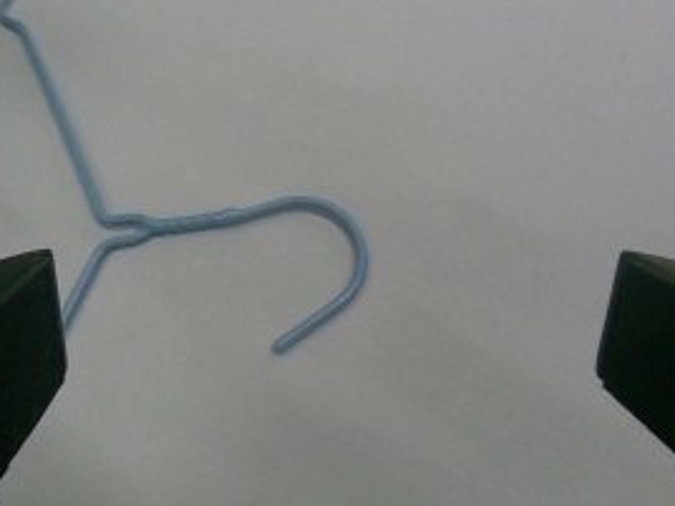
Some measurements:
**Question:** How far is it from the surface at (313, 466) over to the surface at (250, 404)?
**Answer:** 2.8 cm.

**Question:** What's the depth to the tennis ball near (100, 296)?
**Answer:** The camera can't see the tennis ball from here.

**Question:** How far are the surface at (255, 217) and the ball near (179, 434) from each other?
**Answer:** The camera can't see the ball from here.

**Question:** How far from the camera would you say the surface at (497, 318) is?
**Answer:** 19.8 cm.

